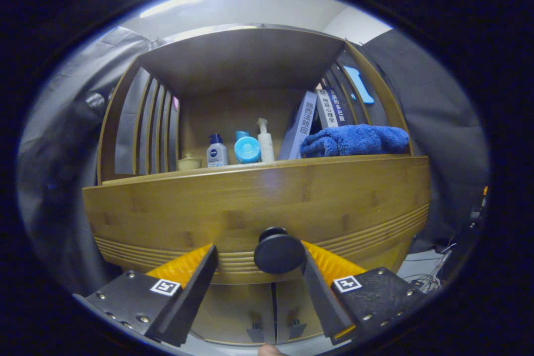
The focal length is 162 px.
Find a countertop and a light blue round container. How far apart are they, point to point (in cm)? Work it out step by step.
Countertop: at (264, 164), depth: about 17.5 cm
Light blue round container: at (247, 149), depth: about 18.6 cm
Offset in the image plane: about 3.0 cm
Depth offset = 18.6 - 17.5 = 1.1 cm
Total distance = sqrt(offset in the image plane^2 + depth offset^2) = sqrt(3.0^2 + 1.1^2) = 3.2 cm
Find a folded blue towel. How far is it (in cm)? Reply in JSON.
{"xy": [355, 140], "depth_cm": 18.8}
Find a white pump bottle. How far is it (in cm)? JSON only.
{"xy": [264, 141], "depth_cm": 47.2}
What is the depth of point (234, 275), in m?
0.158
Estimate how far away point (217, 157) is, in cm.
44.2
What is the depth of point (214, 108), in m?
0.527
